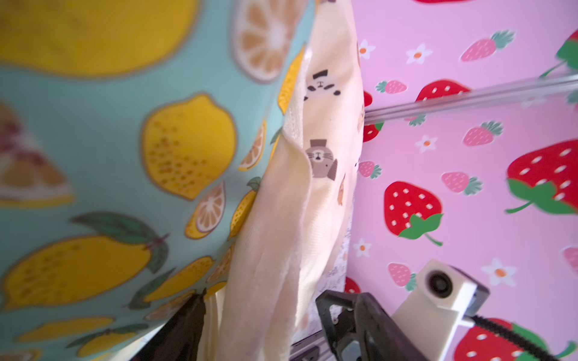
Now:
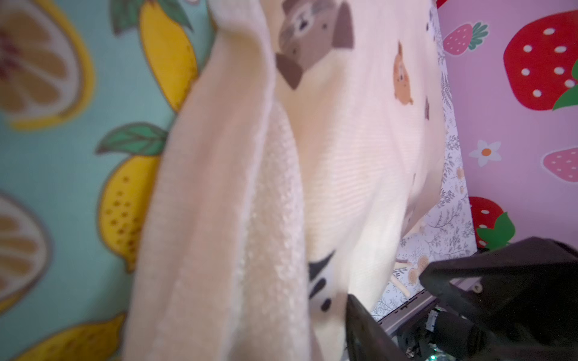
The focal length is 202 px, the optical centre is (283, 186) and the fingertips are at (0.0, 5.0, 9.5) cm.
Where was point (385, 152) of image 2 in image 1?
[328, 228]
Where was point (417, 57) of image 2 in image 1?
[348, 180]
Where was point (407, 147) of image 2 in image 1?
[335, 227]
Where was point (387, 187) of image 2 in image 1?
[325, 249]
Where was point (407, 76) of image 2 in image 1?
[343, 190]
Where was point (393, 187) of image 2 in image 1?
[326, 249]
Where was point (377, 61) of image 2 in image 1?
[337, 184]
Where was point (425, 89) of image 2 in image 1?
[347, 198]
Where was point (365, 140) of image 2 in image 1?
[325, 220]
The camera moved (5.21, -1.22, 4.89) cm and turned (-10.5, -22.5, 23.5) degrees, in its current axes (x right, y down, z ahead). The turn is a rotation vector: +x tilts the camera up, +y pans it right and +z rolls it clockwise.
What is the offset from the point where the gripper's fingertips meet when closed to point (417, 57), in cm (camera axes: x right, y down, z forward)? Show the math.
Same point in image 1: (348, 180)
Lens distortion: small, but non-square pixels can throw off triangulation
Estimated depth: about 14.3 cm
Right of the camera: about 9.5 cm
Down from the camera: about -8.6 cm
From the fingertips = (right, down, depth) - fingertips = (9.5, -8.6, 14.3) - (0.0, 5.0, 9.5) = (9.5, -13.6, 4.8) cm
Would closing now pinch that exact spot? no
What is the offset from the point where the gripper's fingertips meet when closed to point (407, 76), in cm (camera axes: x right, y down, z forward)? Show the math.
Same point in image 1: (343, 190)
Lens distortion: small
Without the rotation = (343, 190) rotated by (10.5, 22.5, -23.5) degrees = (434, 100)
Parallax in x = 434 - 407 = 27 px
Pixels from centre = 434 - 283 = 151 px
Depth = (focal length * move right - pixels from centre * move ahead) / parallax = (202 * 5.21 - 151 * 4.89) / 27 = (1052.42 - 738.39) / 27 = 314.03 / 27 = 11.6 cm
Right of the camera: about 7.2 cm
Down from the camera: about -5.9 cm
From the fingertips = (right, down, depth) - fingertips = (7.2, -5.9, 11.6) - (0.0, 5.0, 9.5) = (7.2, -10.9, 2.1) cm
Would closing now pinch that exact spot? no
